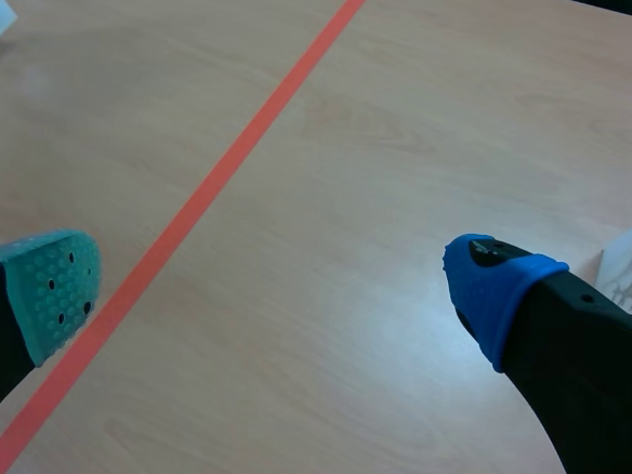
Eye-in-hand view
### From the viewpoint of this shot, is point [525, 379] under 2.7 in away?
No.

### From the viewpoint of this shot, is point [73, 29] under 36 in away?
Yes.

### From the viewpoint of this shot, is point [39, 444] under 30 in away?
Yes.

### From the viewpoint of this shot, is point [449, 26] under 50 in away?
Yes.

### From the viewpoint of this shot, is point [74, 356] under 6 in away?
No.

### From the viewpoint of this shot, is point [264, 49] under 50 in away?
Yes.

